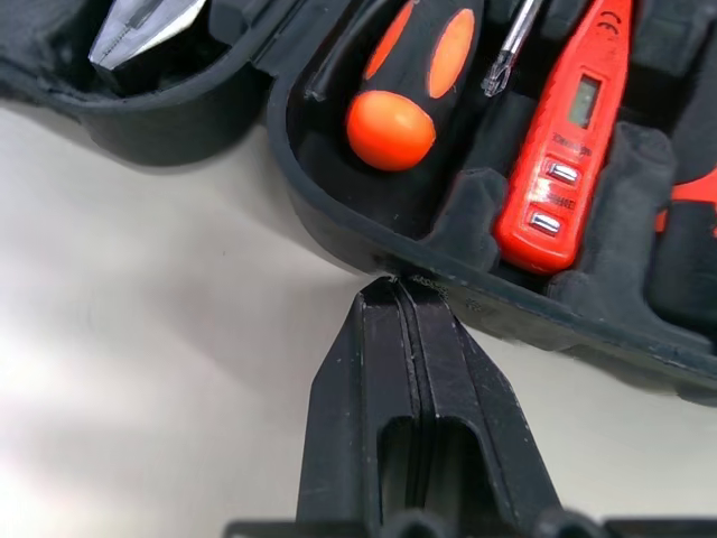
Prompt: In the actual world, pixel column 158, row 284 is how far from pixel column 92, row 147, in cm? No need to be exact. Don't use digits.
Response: five centimetres

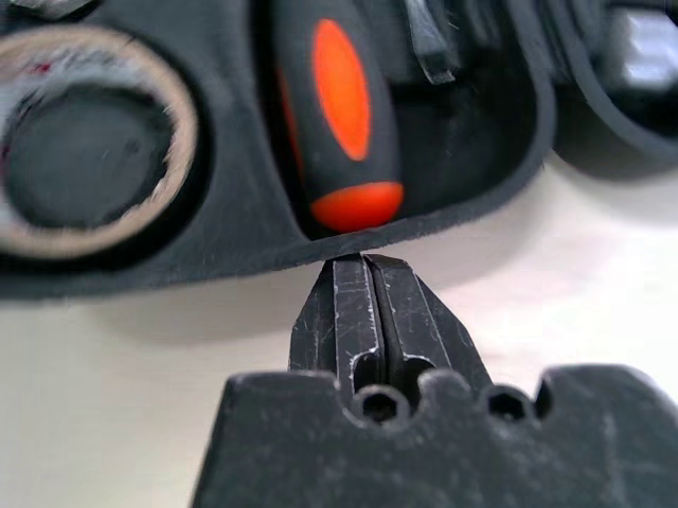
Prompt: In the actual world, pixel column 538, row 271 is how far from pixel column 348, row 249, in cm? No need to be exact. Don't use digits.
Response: seven centimetres

